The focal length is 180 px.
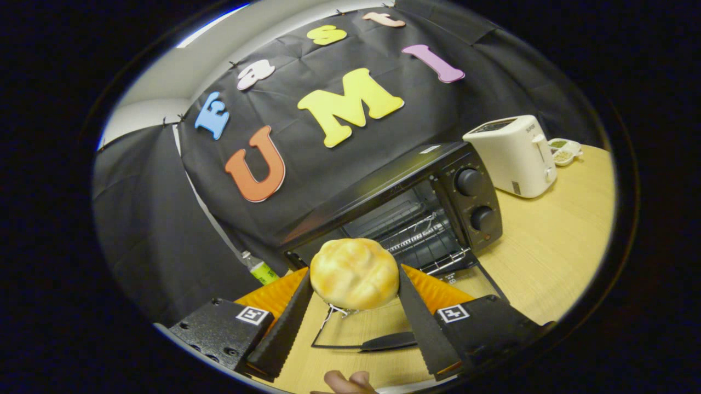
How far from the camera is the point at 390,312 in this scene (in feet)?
0.71

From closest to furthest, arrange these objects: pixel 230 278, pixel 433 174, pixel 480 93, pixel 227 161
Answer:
pixel 433 174
pixel 480 93
pixel 230 278
pixel 227 161

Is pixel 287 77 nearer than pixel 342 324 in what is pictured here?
No

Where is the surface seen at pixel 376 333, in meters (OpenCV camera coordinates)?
(0.030, 0.207, 0.186)

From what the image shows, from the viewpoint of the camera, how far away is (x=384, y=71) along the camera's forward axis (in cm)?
52.2

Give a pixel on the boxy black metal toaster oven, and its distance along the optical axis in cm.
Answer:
[417,202], 39.9 cm

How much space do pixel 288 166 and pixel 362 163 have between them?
285 millimetres

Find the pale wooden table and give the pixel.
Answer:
(553,241)

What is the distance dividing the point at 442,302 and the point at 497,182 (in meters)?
0.38

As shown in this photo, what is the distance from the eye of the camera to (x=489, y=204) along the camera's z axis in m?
0.18

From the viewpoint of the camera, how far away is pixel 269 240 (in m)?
0.70

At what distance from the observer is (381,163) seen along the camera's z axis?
56.6cm

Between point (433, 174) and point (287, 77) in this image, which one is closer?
point (433, 174)

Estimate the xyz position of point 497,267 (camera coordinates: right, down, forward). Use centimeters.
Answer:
(19.7, 10.0, 17.3)

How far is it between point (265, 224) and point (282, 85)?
735mm

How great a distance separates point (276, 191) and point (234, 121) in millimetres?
506

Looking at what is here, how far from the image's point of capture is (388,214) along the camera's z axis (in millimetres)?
426

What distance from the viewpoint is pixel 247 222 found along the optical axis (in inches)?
27.50

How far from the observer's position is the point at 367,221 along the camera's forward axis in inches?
17.50
